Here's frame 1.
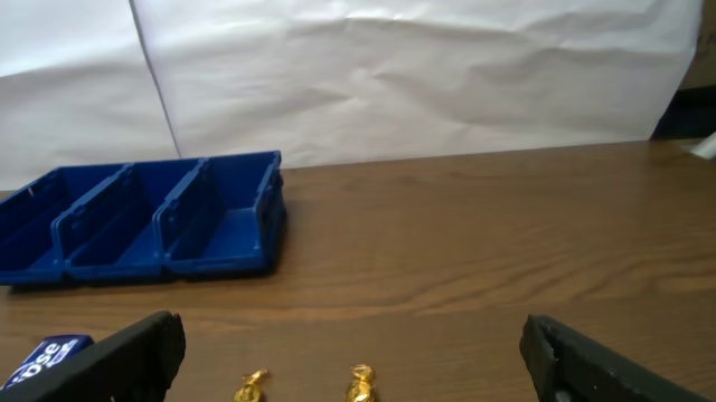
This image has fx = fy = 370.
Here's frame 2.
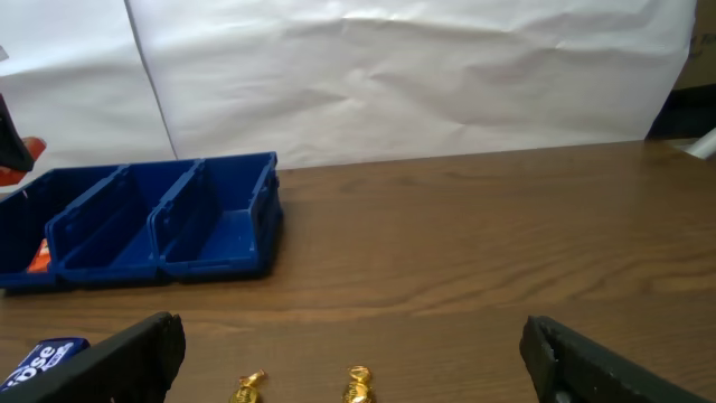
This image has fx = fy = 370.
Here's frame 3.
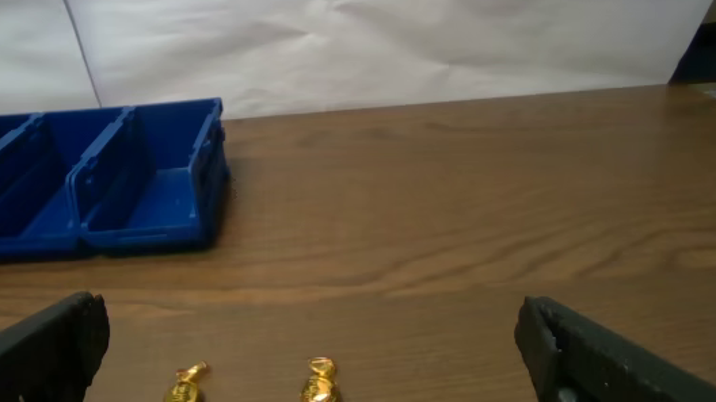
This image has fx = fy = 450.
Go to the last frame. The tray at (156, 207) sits 438 mm from the camera.
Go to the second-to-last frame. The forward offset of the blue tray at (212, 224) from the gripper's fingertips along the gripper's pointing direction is 321 mm.
